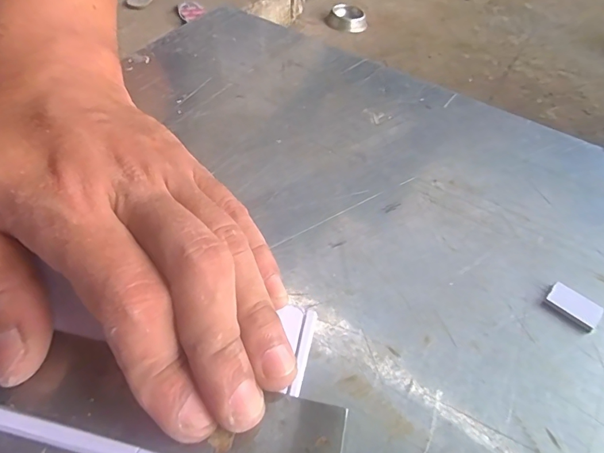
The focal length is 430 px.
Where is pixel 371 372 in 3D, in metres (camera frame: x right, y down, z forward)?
(0.024, 0.050, 0.150)

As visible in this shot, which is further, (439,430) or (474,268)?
(474,268)

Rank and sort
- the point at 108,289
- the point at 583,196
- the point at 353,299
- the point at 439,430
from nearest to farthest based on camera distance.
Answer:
the point at 108,289
the point at 439,430
the point at 353,299
the point at 583,196

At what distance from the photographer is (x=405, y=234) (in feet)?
0.633

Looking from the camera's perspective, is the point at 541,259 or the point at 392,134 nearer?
the point at 541,259

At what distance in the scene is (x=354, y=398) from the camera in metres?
0.144

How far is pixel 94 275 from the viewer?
0.117 meters

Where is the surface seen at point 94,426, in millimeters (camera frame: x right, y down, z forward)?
(-61, 59, 127)

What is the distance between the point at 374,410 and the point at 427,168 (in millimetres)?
128

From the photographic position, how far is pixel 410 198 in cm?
20.8

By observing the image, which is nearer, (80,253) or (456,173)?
(80,253)

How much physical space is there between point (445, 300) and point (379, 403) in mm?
51

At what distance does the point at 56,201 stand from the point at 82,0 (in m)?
0.118

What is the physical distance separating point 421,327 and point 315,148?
4.11 inches

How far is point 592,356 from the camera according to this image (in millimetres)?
163

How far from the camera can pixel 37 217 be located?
0.125 meters

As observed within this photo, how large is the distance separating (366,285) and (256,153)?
88 mm

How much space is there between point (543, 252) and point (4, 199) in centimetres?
20.9

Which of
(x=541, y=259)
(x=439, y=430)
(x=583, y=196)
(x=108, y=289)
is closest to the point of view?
(x=108, y=289)

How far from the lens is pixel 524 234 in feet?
0.665

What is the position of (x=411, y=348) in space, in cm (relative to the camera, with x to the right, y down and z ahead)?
(4.0, 4.4, 15.8)

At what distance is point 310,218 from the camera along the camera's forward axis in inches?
7.55

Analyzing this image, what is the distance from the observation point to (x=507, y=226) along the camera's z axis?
205 millimetres
